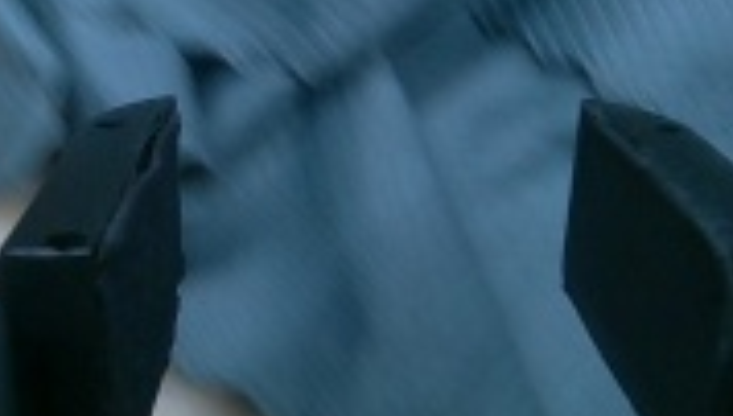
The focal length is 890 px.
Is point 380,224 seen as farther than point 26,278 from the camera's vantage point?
Yes

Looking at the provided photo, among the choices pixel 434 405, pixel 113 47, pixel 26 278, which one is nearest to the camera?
pixel 26 278

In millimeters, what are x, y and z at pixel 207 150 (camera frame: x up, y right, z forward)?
(9, -25, 137)

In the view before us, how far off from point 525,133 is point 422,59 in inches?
0.82

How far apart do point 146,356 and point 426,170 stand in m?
0.060

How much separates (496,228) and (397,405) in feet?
0.117

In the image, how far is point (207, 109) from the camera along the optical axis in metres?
0.140

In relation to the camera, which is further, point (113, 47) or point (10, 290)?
point (113, 47)

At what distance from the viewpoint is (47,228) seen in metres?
0.073

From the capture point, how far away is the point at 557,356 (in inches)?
5.00

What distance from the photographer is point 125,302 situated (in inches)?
3.04

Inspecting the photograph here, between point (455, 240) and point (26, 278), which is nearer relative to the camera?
point (26, 278)

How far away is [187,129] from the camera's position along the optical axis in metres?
0.134

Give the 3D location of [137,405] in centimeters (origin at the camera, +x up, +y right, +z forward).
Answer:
(-1.8, -2.1, 8.2)

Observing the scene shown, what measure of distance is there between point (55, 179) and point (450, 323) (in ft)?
0.191

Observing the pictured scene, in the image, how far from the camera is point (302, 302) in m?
0.127

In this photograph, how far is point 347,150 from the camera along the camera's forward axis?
0.135m

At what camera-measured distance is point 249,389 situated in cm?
13.2

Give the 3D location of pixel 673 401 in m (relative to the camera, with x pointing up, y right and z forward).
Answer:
(-0.016, 0.026, 0.081)

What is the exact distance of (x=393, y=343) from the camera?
11.9 centimetres

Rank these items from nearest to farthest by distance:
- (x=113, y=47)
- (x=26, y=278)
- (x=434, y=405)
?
(x=26, y=278)
(x=434, y=405)
(x=113, y=47)

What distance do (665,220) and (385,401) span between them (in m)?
0.047
